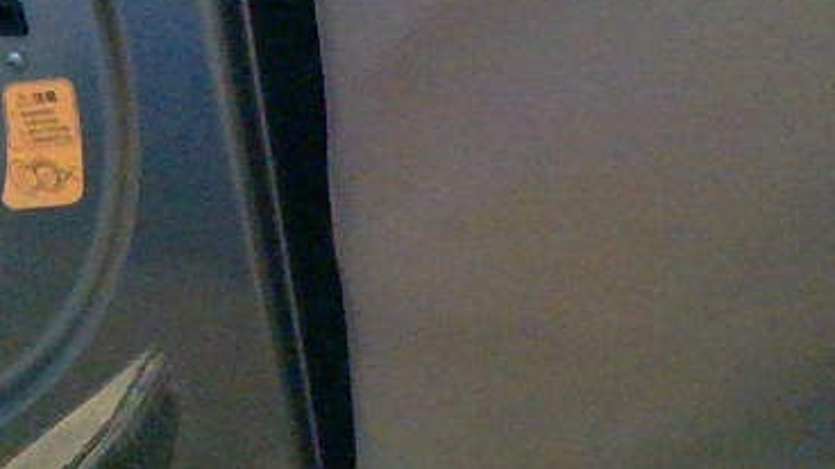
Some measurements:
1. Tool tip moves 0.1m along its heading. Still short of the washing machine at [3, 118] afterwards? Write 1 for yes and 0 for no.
1
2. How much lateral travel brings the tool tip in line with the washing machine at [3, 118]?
0.201m left or so.
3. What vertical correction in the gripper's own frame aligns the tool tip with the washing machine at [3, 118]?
You'd move 0.108m down.
